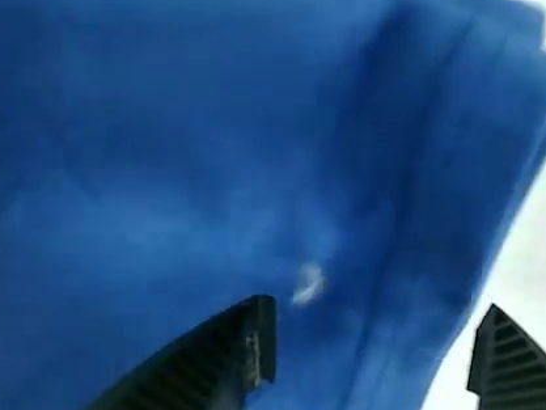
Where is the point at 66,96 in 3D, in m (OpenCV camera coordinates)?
(-0.051, -0.027, 0.150)

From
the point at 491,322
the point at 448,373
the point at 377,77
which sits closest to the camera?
the point at 491,322

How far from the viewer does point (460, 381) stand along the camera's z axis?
18.3 cm

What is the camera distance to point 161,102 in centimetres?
14.8

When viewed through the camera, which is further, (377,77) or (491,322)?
(377,77)

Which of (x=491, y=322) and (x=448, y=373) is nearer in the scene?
(x=491, y=322)

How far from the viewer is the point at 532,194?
0.15 meters

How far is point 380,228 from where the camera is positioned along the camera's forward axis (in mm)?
155

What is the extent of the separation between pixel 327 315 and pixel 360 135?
5.3 cm

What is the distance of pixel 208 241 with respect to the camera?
0.542 feet

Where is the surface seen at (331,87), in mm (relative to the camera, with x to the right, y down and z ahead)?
(14, -28, 143)

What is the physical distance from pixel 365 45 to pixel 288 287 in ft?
0.23

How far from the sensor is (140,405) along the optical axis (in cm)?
9.5

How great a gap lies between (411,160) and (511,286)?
0.171 ft

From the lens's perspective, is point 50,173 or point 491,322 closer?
point 491,322

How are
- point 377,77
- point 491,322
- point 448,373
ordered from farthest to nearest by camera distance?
point 448,373, point 377,77, point 491,322

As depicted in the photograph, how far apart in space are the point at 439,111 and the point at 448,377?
91 mm

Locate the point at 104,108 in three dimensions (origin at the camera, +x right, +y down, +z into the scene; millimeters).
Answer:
(-42, -24, 150)

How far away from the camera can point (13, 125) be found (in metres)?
0.15

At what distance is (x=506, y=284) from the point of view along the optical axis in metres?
0.17

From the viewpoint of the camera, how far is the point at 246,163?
6.10 inches

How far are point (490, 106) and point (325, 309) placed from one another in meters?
0.07

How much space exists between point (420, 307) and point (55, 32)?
11.3 cm
